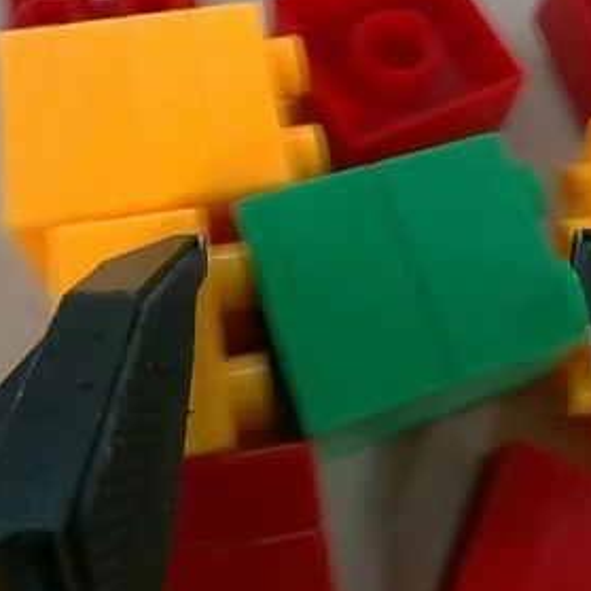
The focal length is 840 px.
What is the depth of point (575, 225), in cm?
12.9
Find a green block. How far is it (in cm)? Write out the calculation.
Location: (414, 280)
Endpoints: (272, 333), (549, 241)
Span in the image = √((549 - 272)² + (333 - 241)²) = 292 px
True span ≈ 3.9 cm
Depth = focal length · true span / span in the image = 840 · 3.9 / 292 = 11.2 cm
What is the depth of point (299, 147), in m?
0.117
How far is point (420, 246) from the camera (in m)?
0.109
